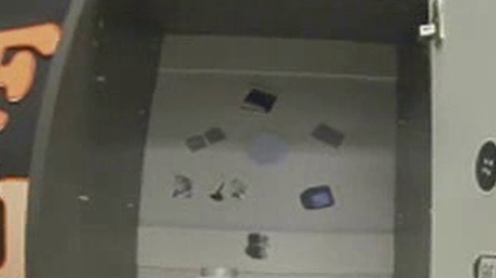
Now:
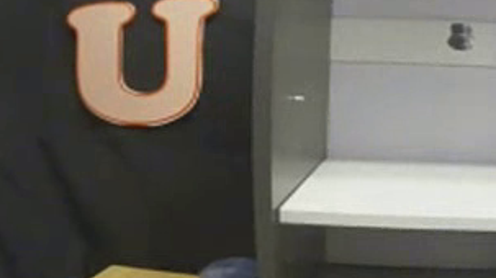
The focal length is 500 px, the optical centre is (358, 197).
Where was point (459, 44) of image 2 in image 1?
[255, 253]
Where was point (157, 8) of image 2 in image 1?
out of view
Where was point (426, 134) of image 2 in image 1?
out of view
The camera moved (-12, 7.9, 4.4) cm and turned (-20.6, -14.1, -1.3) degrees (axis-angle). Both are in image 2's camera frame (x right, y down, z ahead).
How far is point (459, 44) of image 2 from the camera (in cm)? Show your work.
In image 1: (255, 253)
Lens distortion: too large to triangulate
Depth by eye ≈ 68.0 cm
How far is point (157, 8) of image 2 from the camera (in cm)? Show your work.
In image 1: out of view, so can't triangulate
Depth by eye ≈ 89.1 cm
